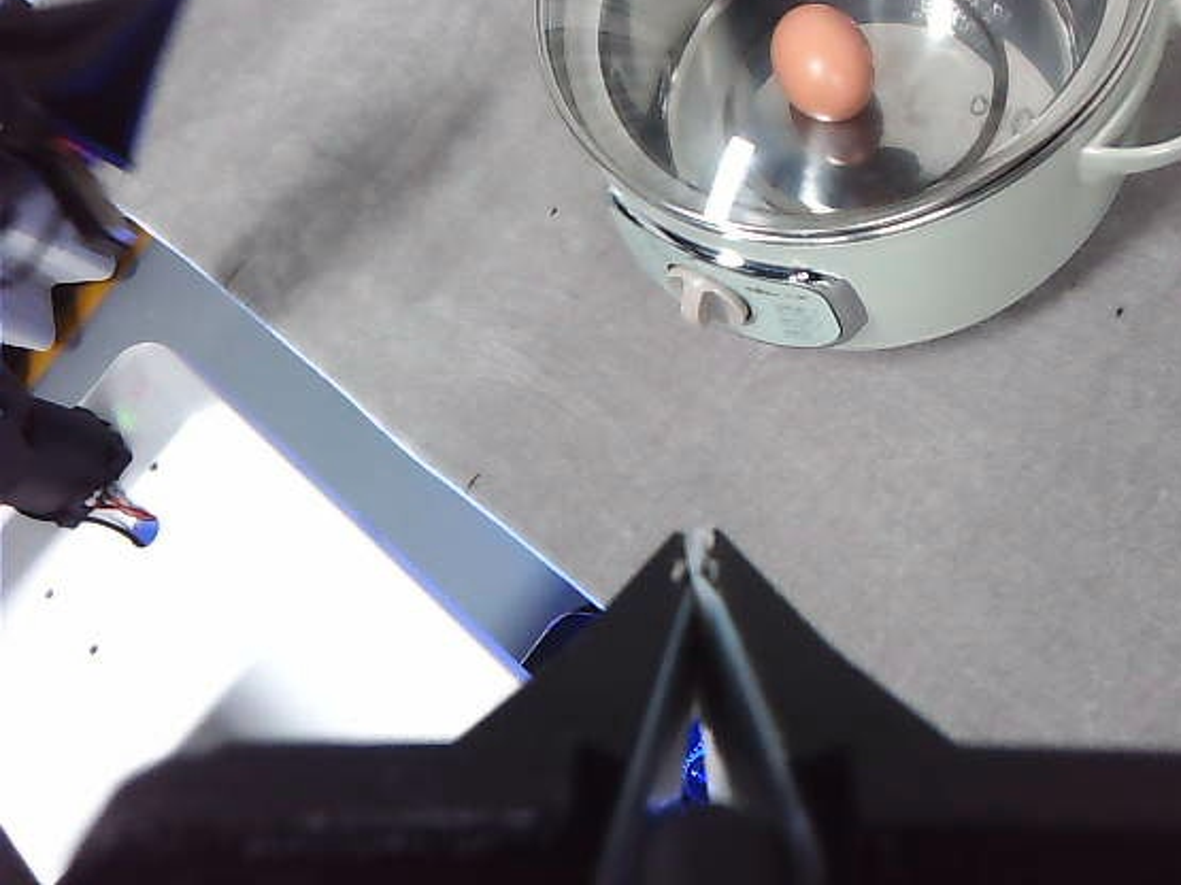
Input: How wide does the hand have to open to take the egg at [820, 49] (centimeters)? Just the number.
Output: 4.3
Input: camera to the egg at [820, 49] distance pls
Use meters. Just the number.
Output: 0.402
